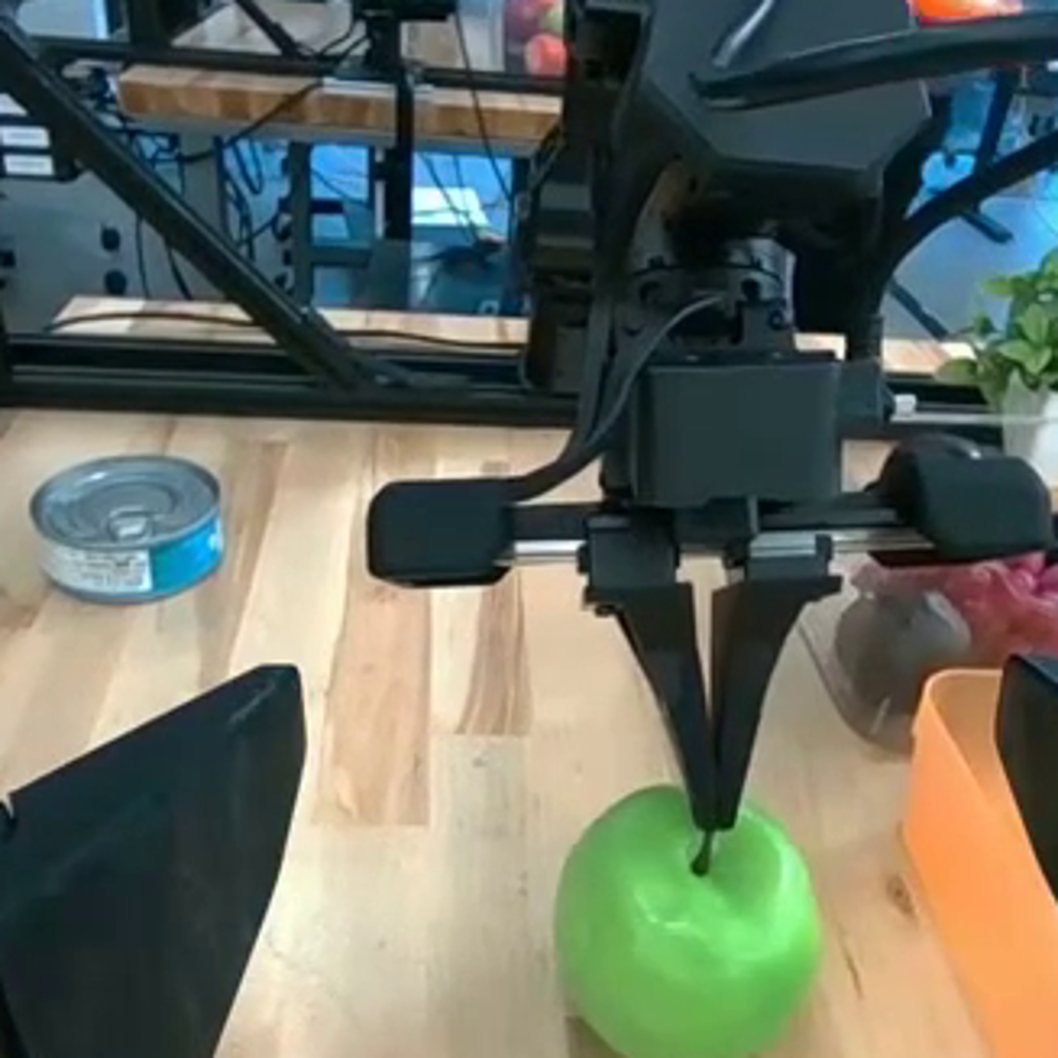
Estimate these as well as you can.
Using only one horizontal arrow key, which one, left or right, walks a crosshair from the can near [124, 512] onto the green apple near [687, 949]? Right.
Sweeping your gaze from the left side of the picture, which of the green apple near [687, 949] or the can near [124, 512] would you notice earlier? The can.
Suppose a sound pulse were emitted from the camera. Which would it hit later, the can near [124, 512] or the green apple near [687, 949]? The can.
